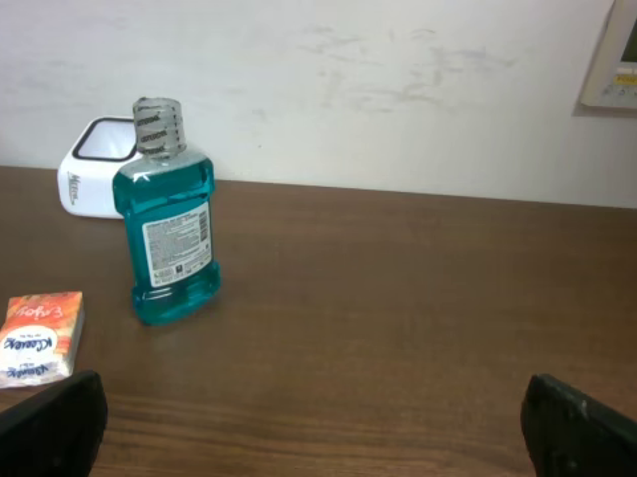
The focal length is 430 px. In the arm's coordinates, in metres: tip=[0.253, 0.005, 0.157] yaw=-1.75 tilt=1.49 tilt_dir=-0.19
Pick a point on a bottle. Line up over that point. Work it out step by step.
Bottle: pixel (163, 184)
Going straight down, the gripper lands: below the picture
Offset right in the picture ≈ -0.103 m
Offset up in the picture ≈ 0.217 m
Picture right, in the arm's axes = (cos(yaw), sin(yaw)) = (cos(-1.75), sin(-1.75)) = (-0.178, -0.984)
Picture up, in the arm's axes = (-sin(yaw), cos(yaw)) = (0.984, -0.178)
Move = offset right × picture right + offset up × picture up = -0.103 × (-0.178, -0.984) + 0.217 × (0.984, -0.178) = (0.232, 0.063) m
Goal = tip + move = (0.253, 0.005) + (0.232, 0.063) = (0.485, 0.068) m
Distance to move = √(0.232² + 0.063²) = 0.240 m
Lined up before the move (within 0.02 m)? 0.240 ≥ 0.02, so no
